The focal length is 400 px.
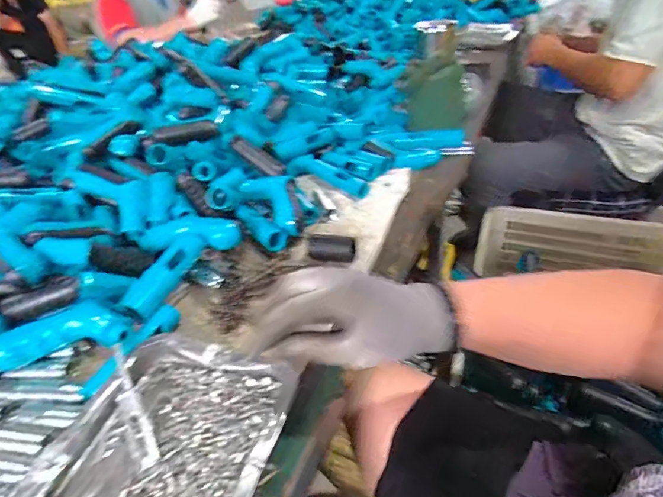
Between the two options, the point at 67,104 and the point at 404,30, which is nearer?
the point at 67,104

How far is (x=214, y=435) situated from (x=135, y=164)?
1.487 ft

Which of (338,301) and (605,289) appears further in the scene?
(605,289)

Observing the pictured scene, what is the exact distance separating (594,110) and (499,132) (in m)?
0.229

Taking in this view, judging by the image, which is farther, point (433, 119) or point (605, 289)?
point (433, 119)

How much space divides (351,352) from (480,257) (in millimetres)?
993

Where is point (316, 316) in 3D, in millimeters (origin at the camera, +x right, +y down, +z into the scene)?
(-11, 50, 297)

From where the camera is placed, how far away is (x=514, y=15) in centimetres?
152.4

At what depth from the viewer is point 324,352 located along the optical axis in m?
0.301

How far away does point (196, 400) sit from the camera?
38.1 centimetres

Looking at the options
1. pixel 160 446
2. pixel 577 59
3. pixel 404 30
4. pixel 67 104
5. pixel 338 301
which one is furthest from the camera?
pixel 404 30

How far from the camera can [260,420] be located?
1.152 ft

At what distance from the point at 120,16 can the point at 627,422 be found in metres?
1.804

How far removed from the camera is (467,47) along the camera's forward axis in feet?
3.913

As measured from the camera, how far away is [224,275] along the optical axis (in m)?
0.511

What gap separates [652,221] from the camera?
1.013 metres

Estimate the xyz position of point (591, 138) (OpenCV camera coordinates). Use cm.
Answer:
(66.0, -27.9, 101.2)

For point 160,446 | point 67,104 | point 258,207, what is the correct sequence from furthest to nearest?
point 67,104 > point 258,207 > point 160,446

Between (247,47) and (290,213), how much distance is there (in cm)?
52.1

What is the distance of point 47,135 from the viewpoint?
0.672m

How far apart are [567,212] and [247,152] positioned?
883 mm

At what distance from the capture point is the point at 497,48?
1.213m

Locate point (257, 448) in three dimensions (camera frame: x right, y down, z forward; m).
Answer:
(-0.060, 0.163, 0.325)
